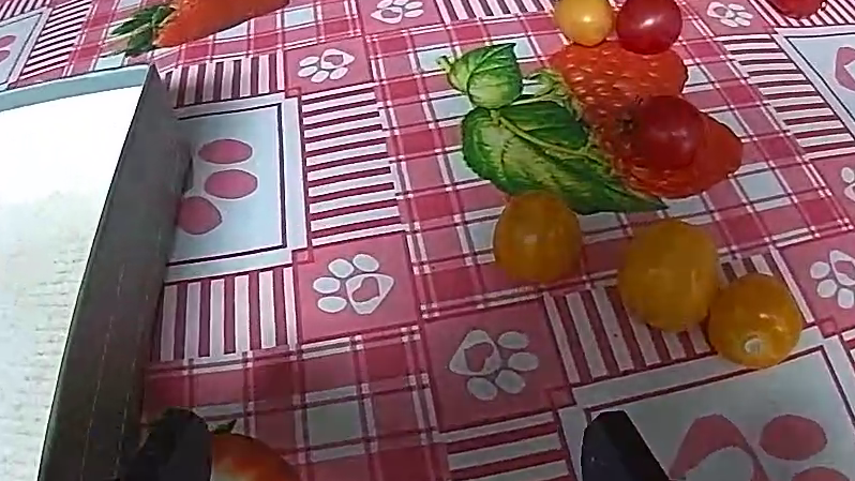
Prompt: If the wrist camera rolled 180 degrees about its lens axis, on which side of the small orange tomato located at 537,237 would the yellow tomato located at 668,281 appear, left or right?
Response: Left

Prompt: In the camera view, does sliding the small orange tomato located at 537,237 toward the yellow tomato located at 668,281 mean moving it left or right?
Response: Right

